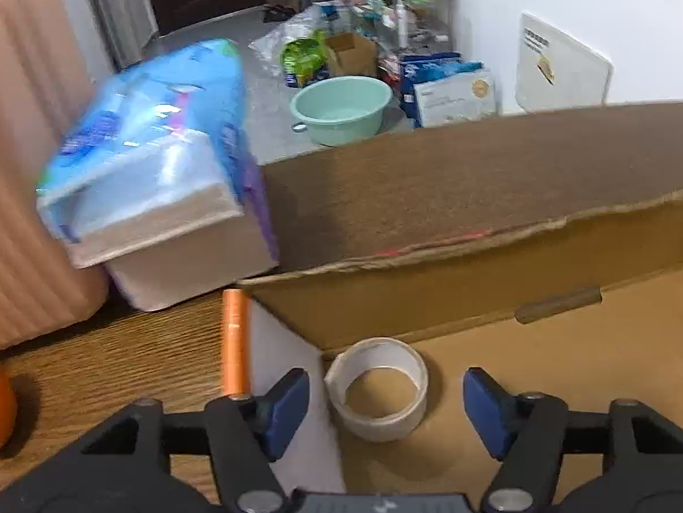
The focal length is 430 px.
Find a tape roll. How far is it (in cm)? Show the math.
Location: (381, 351)
Edge pixels: (358, 342), (404, 435)
Size in the image = √((404 - 358)² + (435 - 342)²) = 104 px
Real size ≈ 4.8 cm
Distance = focal length × real size / size in the image = 430 × 4.8 / 104 = 19.8 cm
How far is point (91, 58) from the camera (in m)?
2.043
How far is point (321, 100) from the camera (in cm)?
168.3
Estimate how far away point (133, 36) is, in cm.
271.5
